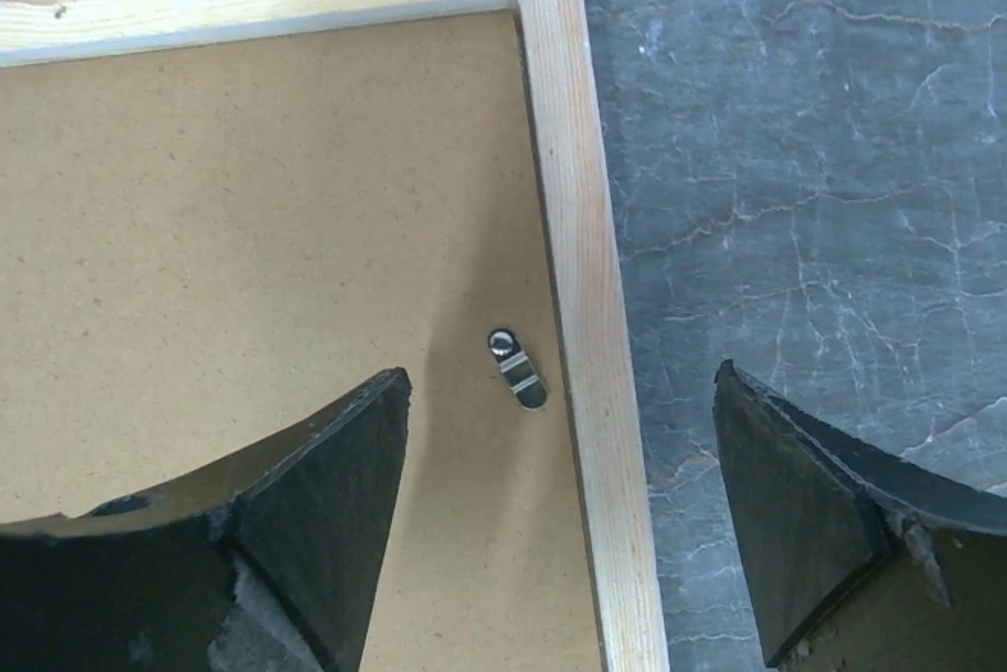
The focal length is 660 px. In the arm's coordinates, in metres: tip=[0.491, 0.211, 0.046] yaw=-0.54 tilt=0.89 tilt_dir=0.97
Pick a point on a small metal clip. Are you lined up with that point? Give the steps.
Small metal clip: at (519, 373)
Where the gripper would land if it went straight down: (554, 372)
Offset right in the image ≈ -0.009 m
Offset up in the image ≈ 0.000 m
Image right, in the arm's axes = (cos(yaw), sin(yaw)) = (cos(-0.54), sin(-0.54)) = (0.858, -0.514)
Image up, in the arm's axes = (-sin(yaw), cos(yaw)) = (0.514, 0.858)
Move = offset right · image right + offset up · image up = -0.009 · (0.858, -0.514) + 0.000 · (0.514, 0.858) = (-0.008, 0.005) m
New position = tip + move = (0.491, 0.211) + (-0.008, 0.005) = (0.483, 0.216) m
Distance to move = √((-0.008)² + 0.005²) = 0.009 m
Lined up (within 0.02 m)? 0.009 < 0.02, so yes
